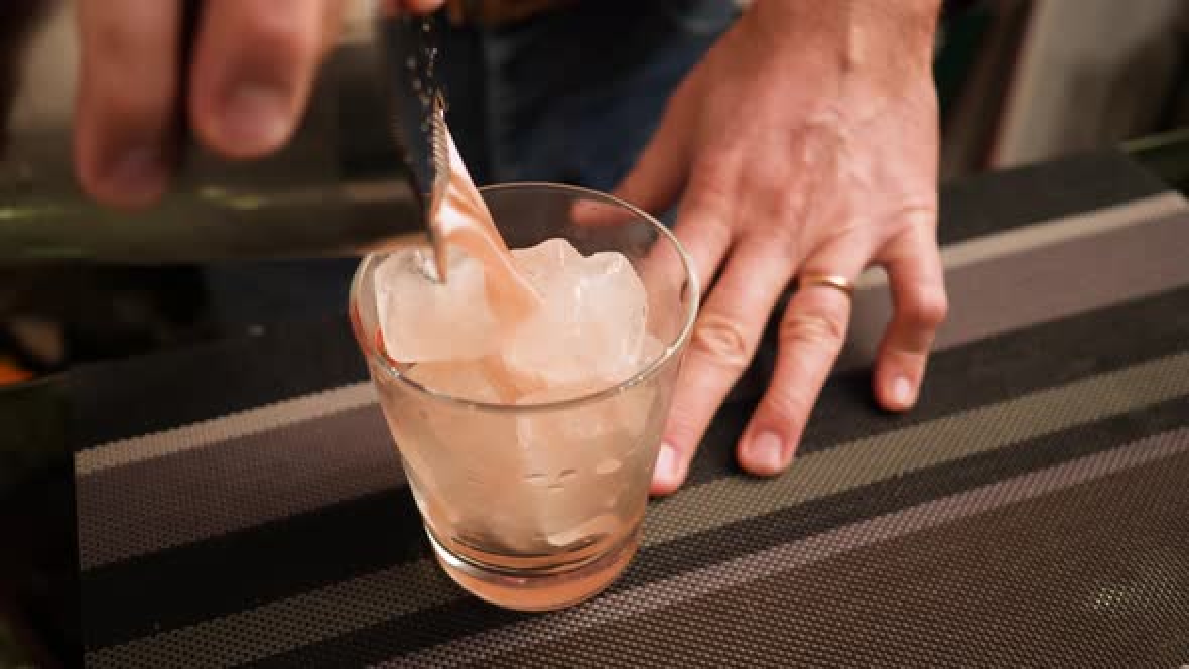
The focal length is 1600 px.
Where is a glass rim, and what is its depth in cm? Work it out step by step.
Position in the image: (571, 399)
Edge pixels: (369, 359), (696, 279)
Size in pixels = √((696 − 369)² + (359 − 279)²) = 337 px
Actual size ≈ 8.7 cm
Distance = focal length × actual size / size in pixels = 1600 × 8.7 / 337 = 41.3 cm
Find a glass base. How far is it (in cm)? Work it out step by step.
Position in the image: (537, 581)
Edge pixels: (454, 581), (625, 567)
Size in pixels = √((625 − 454)² + (581 − 567)²) = 172 px
Actual size ≈ 4.9 cm
Distance = focal length × actual size / size in pixels = 1600 × 4.9 / 172 = 45.6 cm
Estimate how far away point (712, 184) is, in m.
0.579
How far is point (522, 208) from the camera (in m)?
0.477
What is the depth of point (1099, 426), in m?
0.515
